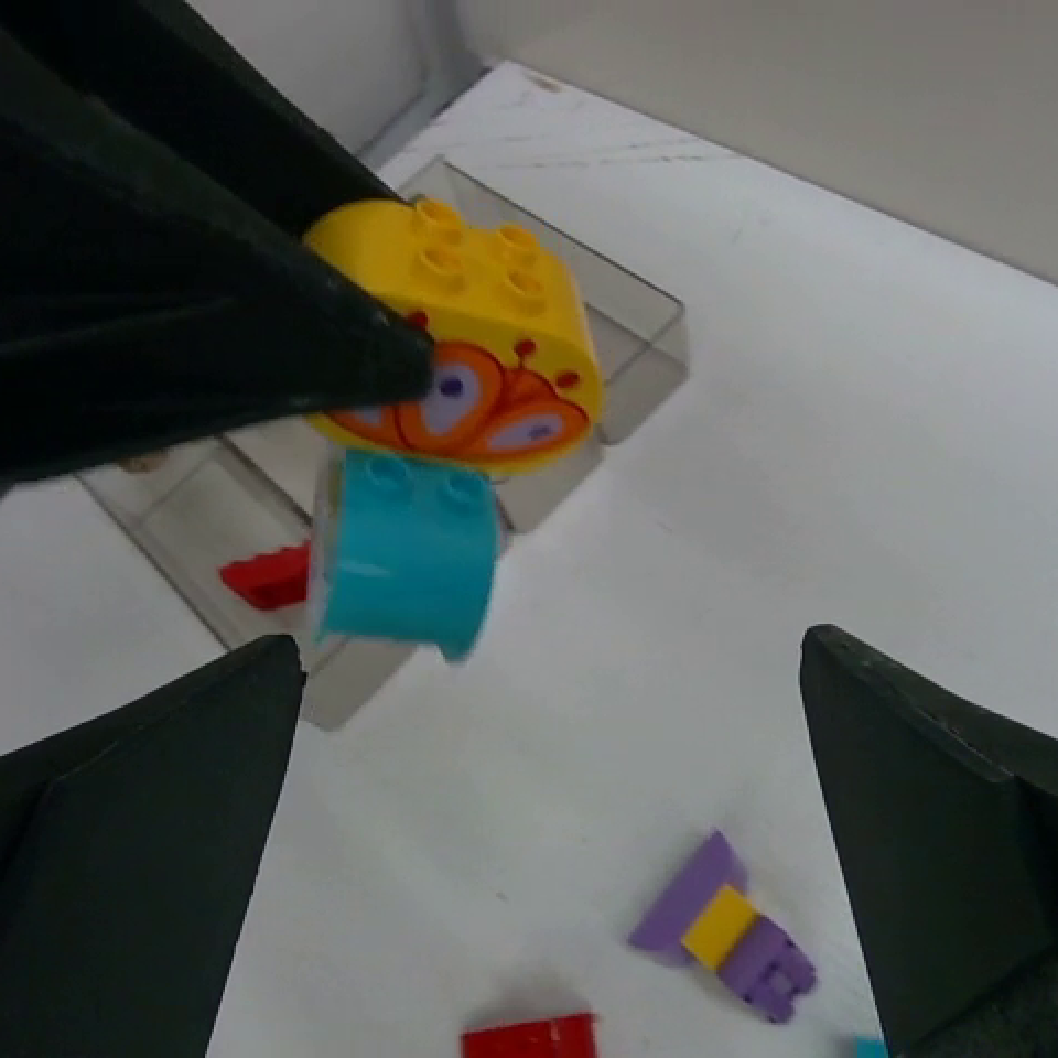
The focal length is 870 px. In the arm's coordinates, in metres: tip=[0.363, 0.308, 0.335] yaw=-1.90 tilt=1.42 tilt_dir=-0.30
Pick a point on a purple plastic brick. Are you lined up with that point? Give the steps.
Purple plastic brick: pixel (715, 869)
Where the gripper would land if lowered straight down: (675, 900)
Error right in the image ≈ 0.019 m
Error up in the image ≈ 0.012 m
Image right, in the arm's axes = (cos(yaw), sin(yaw)) = (cos(-1.90), sin(-1.90)) = (-0.323, -0.946)
Image up, in the arm's axes = (-sin(yaw), cos(yaw)) = (0.946, -0.323)
Move = error right × image right + error up × image up = 0.019 × (-0.323, -0.946) + 0.012 × (0.946, -0.323) = (0.005, -0.022) m
Goal = tip + move = (0.363, 0.308) + (0.005, -0.022) = (0.368, 0.286) m
Length of the move = √(0.005² + (-0.022)²) = 0.023 m
Lined up (within 0.02 m)? 0.023 ≥ 0.02, so no
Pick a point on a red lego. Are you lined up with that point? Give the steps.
Red lego: pixel (270, 583)
Where the gripper would land if lowered straight down: (675, 900)
Error right in the image ≈ -0.221 m
Error up in the image ≈ 0.176 m
Image right, in the arm's axes = (cos(yaw), sin(yaw)) = (cos(-1.90), sin(-1.90)) = (-0.323, -0.946)
Image up, in the arm's axes = (-sin(yaw), cos(yaw)) = (0.946, -0.323)
Move = error right × image right + error up × image up = -0.221 × (-0.323, -0.946) + 0.176 × (0.946, -0.323) = (0.238, 0.152) m
Goal = tip + move = (0.363, 0.308) + (0.238, 0.152) = (0.601, 0.460) m
Length of the move = √(0.238² + 0.152²) = 0.282 m
Lined up (within 0.02 m)? 0.282 ≥ 0.02, so no
